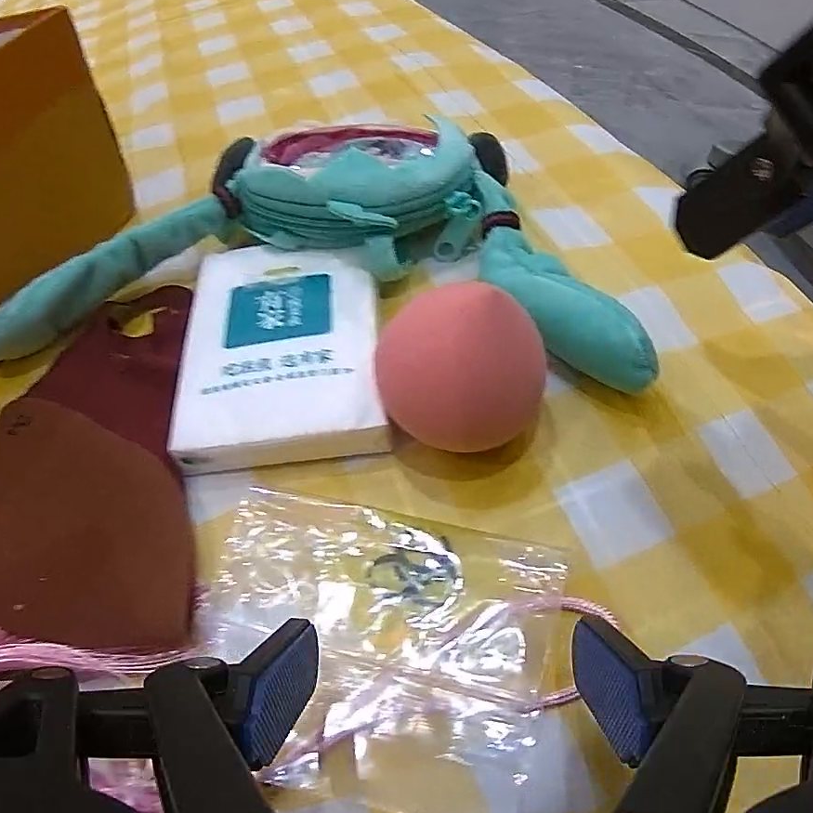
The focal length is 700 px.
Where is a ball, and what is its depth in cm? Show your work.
Pixel: (459, 360)
Edge pixels: (377, 384), (544, 352)
Size in pixels = √((544 - 377)² + (384 - 352)²) = 170 px
True size ≈ 5.0 cm
Depth = focal length × true size / size in pixels = 700 × 5.0 / 170 = 20.6 cm
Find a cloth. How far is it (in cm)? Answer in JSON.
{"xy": [764, 511], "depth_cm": 20.3}
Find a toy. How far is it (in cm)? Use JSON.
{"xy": [392, 196], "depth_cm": 24.0}
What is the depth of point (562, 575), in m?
0.20
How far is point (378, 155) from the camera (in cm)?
27.6
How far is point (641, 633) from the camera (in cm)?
18.4
